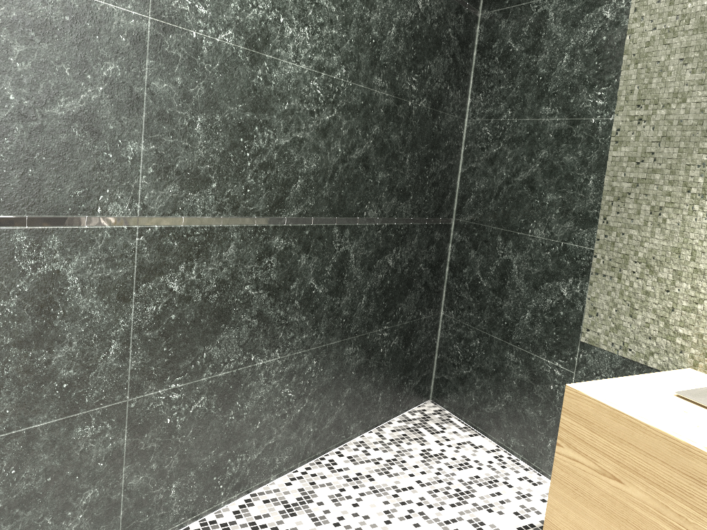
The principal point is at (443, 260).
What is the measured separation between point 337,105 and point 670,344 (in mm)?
1574

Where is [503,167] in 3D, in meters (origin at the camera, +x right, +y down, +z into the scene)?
(0.30, -0.47, 3.07)

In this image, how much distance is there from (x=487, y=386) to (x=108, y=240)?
1.99 metres

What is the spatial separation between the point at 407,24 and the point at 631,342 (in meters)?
1.68

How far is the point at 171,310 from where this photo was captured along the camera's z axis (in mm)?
1873

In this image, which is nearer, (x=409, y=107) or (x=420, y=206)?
(x=409, y=107)

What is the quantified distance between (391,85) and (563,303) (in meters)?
1.23

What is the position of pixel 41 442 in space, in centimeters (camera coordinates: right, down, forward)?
(-106, 48, 159)

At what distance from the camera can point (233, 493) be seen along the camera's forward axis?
225cm

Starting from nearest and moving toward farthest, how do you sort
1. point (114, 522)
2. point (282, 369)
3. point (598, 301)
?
point (114, 522) → point (282, 369) → point (598, 301)

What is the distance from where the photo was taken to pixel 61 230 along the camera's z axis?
1.54 m

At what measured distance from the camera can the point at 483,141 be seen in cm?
321

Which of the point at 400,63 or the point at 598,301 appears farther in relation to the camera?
the point at 400,63

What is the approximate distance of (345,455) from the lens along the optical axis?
2.74m

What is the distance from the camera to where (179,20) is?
1.72 m

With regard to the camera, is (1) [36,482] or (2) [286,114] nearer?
(1) [36,482]

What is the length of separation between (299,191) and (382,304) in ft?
2.73

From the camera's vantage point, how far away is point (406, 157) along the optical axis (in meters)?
2.88

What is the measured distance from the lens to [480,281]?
3199mm

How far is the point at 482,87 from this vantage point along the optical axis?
323 cm

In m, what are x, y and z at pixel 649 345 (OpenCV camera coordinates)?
(0.79, 0.33, 2.33)

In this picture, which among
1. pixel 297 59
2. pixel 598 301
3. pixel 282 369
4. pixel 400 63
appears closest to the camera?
pixel 297 59

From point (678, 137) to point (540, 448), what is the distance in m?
1.50
